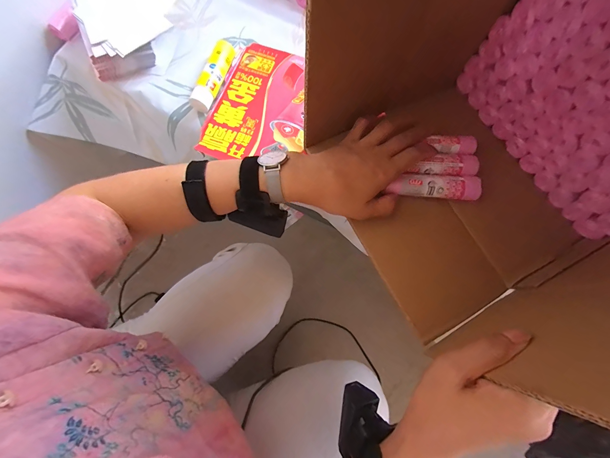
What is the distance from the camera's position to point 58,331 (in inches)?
8.06

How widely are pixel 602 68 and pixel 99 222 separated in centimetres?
50.2

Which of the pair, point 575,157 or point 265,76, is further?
point 265,76

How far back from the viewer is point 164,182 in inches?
11.06

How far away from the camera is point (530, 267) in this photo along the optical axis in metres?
0.344

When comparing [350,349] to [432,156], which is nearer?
[432,156]

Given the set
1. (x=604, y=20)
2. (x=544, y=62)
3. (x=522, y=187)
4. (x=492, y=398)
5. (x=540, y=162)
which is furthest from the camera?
(x=522, y=187)

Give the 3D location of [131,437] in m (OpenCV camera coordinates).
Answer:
(-0.132, 0.158, 0.208)

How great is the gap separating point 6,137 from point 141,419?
0.457 meters

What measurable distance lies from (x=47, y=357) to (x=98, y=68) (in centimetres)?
36.6

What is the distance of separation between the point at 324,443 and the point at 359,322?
38.8 cm

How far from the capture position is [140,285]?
77.0cm

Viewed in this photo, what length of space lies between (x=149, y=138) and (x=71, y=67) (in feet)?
0.477

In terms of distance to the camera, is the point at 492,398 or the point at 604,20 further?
the point at 604,20

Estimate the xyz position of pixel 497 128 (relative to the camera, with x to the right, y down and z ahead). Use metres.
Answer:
(0.266, -0.139, 0.379)

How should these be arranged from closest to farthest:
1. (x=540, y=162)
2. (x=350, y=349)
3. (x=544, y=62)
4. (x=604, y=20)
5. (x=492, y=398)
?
(x=492, y=398) < (x=604, y=20) < (x=544, y=62) < (x=540, y=162) < (x=350, y=349)

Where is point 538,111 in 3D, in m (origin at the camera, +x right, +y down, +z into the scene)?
(0.279, -0.140, 0.327)

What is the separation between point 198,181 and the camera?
28.0 centimetres

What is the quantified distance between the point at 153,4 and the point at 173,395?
51.7 cm

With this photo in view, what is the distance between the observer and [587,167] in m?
0.309

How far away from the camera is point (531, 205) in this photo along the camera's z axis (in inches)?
14.88

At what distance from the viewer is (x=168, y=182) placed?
282mm

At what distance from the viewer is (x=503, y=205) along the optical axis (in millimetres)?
382
